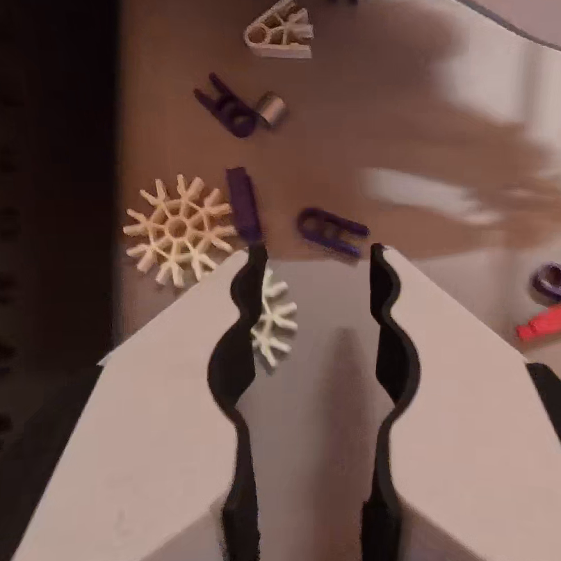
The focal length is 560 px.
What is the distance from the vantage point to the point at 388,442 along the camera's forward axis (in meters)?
0.077

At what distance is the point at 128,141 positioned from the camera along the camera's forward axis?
20.7 cm

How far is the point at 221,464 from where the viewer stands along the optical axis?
7.5 centimetres

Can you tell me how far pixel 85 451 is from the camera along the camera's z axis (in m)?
0.078

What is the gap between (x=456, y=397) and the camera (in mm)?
84

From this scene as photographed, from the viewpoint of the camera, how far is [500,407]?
3.23 inches

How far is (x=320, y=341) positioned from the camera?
184 millimetres
